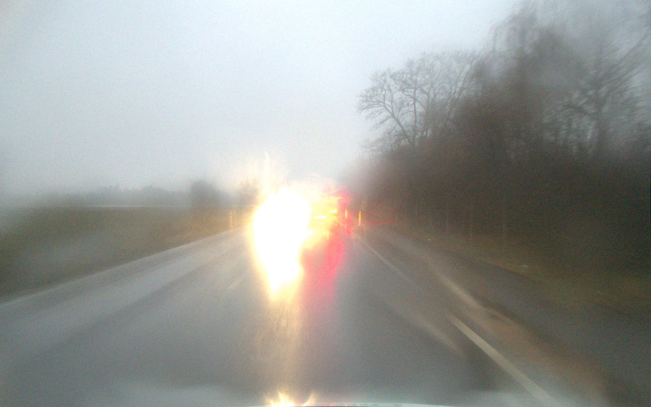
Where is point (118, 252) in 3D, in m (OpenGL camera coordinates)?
(-6.69, -1.56, -17.23)

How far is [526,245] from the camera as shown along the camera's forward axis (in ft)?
68.7

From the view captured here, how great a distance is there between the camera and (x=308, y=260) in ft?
77.8

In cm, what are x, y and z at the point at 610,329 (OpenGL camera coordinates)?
(404, -178, -792)

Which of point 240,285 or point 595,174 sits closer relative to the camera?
point 240,285

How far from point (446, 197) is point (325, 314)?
925 inches

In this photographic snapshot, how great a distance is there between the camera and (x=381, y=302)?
8.44m

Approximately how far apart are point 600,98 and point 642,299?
529 inches

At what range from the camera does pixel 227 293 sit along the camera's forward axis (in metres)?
9.09

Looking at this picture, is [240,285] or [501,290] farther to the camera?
[501,290]

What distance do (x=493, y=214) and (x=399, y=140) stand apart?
12.1 metres

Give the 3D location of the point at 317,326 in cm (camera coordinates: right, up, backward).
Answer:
(-17, -149, -676)

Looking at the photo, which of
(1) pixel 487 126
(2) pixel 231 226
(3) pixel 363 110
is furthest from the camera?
(3) pixel 363 110

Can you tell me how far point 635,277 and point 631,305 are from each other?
346cm

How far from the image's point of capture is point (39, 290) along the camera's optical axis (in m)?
10.5

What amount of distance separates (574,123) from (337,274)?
11.0 meters

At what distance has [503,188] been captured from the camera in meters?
23.6

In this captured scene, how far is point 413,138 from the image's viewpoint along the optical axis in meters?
37.6

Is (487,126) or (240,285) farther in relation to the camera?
(487,126)

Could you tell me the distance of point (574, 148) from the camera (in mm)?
19211

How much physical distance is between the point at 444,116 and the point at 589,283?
15.1 m

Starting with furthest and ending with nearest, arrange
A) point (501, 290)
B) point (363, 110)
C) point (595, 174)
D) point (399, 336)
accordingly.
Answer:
point (363, 110) → point (595, 174) → point (501, 290) → point (399, 336)

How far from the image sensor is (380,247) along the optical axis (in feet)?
64.3
